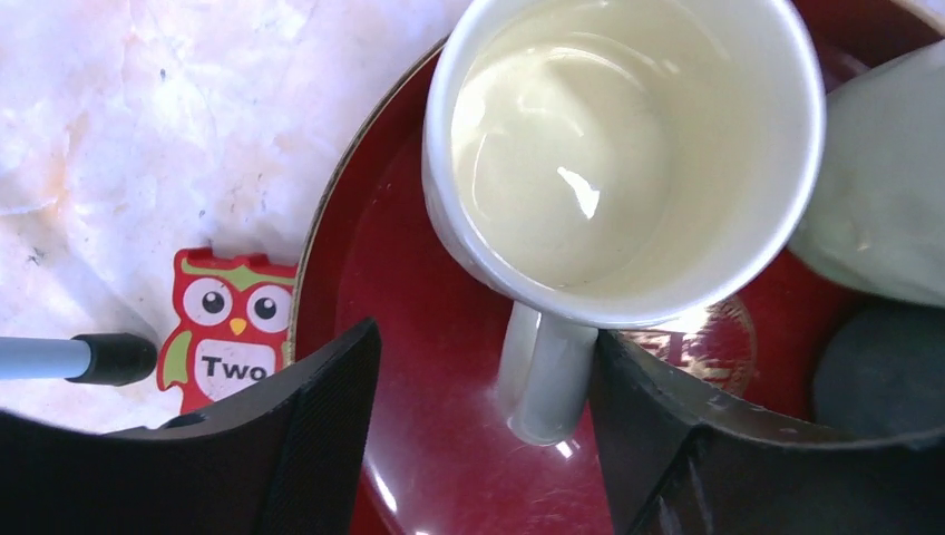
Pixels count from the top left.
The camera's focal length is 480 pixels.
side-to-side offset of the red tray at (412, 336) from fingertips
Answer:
Left: 27 millimeters.
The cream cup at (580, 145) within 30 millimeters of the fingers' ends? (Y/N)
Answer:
N.
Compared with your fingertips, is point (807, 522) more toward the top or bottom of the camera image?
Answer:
Bottom.
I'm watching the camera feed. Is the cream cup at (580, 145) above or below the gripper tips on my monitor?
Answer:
Above.
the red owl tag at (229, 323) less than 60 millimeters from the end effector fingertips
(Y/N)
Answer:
N.
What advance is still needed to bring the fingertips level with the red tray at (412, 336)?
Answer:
23 millimeters.
